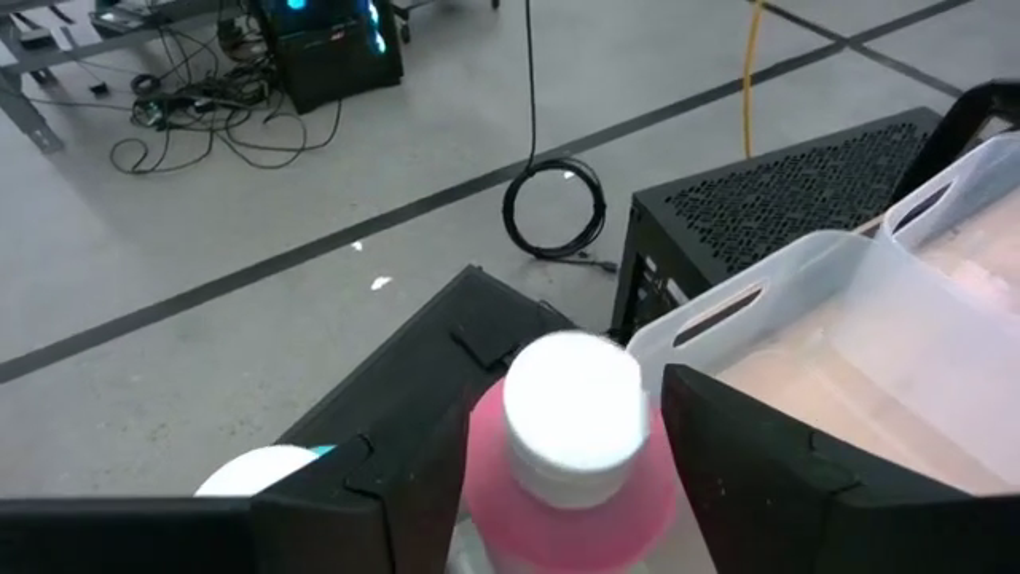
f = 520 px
**Am I right that the white cap seen at [576, 399] is wider than 0.011 m?**
Yes.

